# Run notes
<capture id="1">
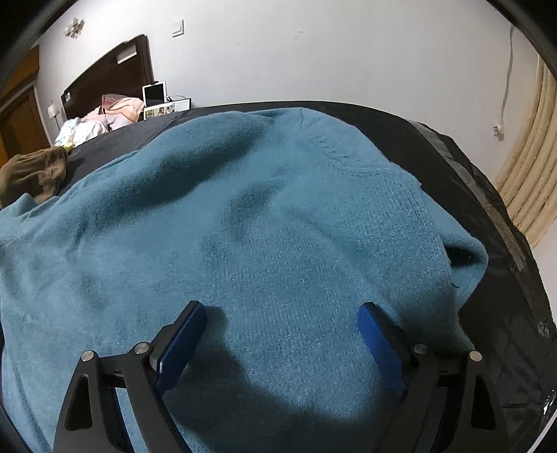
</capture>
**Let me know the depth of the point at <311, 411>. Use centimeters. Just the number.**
8.3

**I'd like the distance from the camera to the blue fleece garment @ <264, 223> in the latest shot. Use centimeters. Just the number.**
15.6

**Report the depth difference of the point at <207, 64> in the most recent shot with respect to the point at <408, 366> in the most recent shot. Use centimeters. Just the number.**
71.9

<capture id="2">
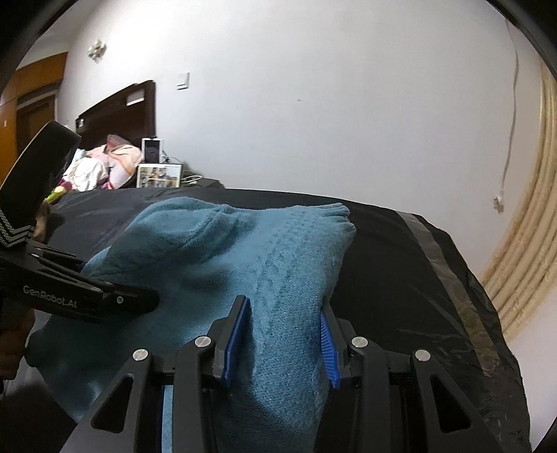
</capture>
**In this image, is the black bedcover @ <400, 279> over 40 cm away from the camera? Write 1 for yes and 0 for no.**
0

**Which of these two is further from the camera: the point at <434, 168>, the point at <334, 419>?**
point at <434, 168>

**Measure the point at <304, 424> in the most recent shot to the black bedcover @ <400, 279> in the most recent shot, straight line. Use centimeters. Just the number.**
26.7

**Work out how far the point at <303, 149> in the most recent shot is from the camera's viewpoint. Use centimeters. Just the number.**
90.8

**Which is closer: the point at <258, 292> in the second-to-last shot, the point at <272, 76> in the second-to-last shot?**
point at <258, 292> in the second-to-last shot

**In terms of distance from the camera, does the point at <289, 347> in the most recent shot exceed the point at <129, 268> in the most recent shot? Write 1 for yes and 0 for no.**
0

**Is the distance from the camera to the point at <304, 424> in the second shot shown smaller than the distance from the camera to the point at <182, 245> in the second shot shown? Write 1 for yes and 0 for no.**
1

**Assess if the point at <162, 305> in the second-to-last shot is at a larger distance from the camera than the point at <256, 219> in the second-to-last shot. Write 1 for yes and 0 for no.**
0

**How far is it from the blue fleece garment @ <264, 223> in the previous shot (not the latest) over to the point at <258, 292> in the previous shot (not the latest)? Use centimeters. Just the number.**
5.4

